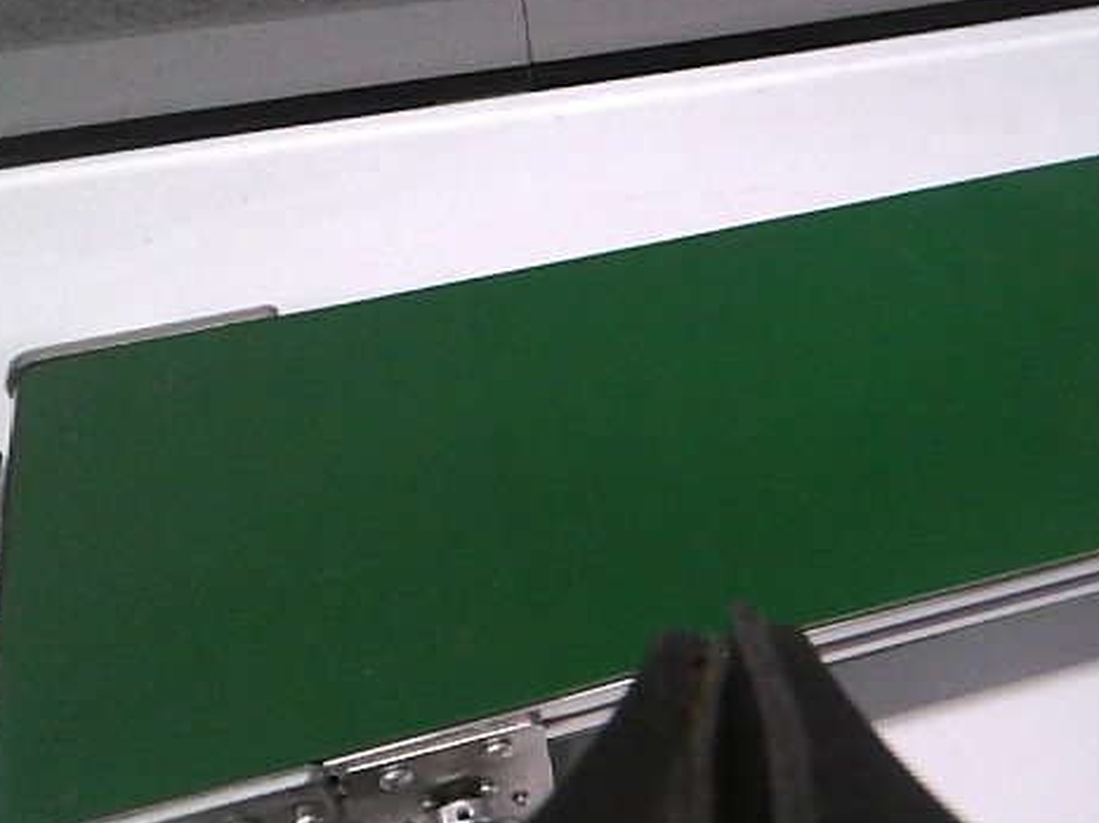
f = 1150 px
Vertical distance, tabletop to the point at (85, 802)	3 inches
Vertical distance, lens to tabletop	13 inches
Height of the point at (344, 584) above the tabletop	3 inches
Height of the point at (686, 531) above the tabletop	3 inches
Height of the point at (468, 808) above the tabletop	2 inches
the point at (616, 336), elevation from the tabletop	3 inches
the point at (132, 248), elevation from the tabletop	0 inches
